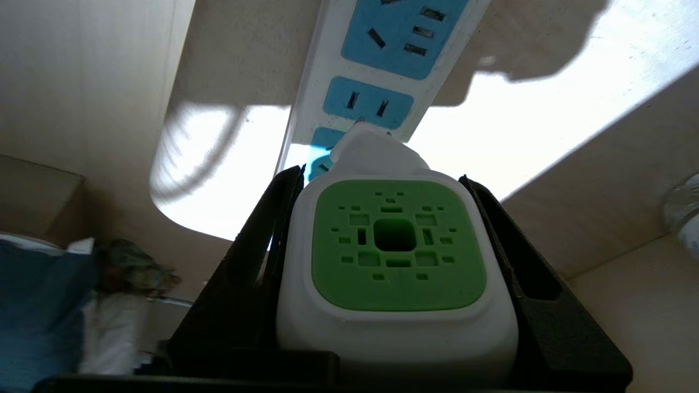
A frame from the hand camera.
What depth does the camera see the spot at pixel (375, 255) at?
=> ~7.6 cm
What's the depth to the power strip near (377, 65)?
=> ~14.6 cm
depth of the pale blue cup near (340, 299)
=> I can't tell, because I don't see any pale blue cup.
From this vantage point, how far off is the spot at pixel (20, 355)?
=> ~89.6 cm
